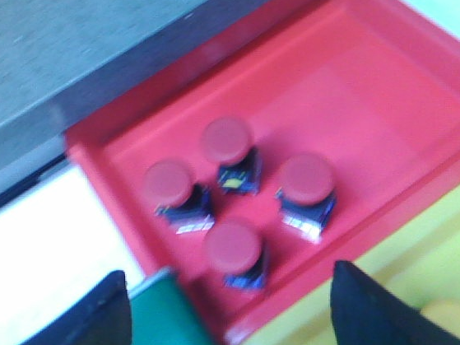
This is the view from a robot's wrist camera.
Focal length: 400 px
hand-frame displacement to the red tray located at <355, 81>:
5 in to the right, 1 in up and 11 in forward
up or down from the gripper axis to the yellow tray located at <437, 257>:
down
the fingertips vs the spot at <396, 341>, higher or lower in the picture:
higher
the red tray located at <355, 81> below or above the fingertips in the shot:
above
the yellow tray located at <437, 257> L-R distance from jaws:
6 in to the right
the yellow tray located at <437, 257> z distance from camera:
12 in
